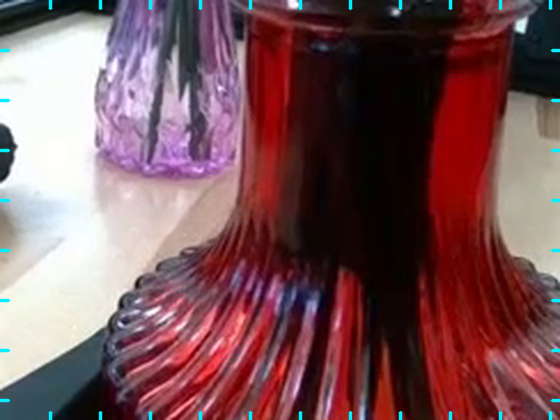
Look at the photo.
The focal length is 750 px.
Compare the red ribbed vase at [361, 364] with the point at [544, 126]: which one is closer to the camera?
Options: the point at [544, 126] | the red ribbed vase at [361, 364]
the red ribbed vase at [361, 364]
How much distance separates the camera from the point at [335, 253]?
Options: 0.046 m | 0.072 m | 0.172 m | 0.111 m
0.072 m
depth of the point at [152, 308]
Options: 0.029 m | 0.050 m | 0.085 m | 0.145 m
0.085 m
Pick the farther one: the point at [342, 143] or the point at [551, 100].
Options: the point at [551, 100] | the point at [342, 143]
the point at [551, 100]
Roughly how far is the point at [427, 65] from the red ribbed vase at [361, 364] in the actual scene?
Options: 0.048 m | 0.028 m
0.028 m
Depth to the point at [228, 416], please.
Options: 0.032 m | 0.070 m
0.070 m
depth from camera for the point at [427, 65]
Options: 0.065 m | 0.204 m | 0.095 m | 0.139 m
0.065 m
